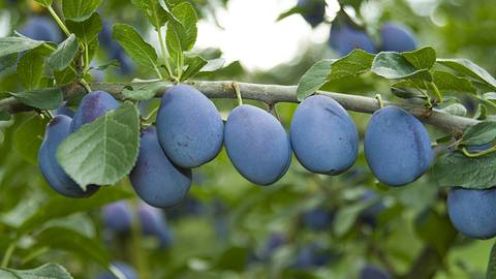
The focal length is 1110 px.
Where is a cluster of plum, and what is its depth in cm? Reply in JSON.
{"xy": [246, 144], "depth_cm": 60.7}
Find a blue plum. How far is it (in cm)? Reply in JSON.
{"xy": [189, 126], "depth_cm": 60.1}
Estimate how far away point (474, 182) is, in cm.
63.3
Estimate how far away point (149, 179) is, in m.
0.619
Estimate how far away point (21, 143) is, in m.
0.702
